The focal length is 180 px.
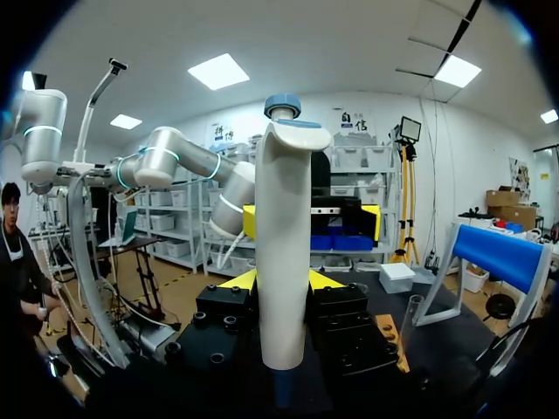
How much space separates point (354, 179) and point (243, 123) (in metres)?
1.846

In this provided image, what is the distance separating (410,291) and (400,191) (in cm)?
143.1

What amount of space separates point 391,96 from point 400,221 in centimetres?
190.0

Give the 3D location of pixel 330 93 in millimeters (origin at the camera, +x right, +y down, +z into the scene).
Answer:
(689, -1610, 2279)

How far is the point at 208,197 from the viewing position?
2532mm

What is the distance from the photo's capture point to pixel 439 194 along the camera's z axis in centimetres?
191.6

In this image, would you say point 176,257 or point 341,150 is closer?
point 341,150

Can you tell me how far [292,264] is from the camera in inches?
2.75

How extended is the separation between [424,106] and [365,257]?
246.0 cm

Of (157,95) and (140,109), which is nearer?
(157,95)

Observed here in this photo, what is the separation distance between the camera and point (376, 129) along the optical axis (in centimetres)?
214.8

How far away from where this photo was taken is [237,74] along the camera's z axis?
1.819 metres

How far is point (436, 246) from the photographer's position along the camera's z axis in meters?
1.934

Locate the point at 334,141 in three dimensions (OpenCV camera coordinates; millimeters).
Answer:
(691, -836, 2303)

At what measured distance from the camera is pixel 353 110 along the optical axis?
7.261 ft

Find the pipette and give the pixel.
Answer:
(281, 219)

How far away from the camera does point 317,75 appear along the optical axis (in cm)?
191.4

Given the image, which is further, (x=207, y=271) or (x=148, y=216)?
(x=148, y=216)
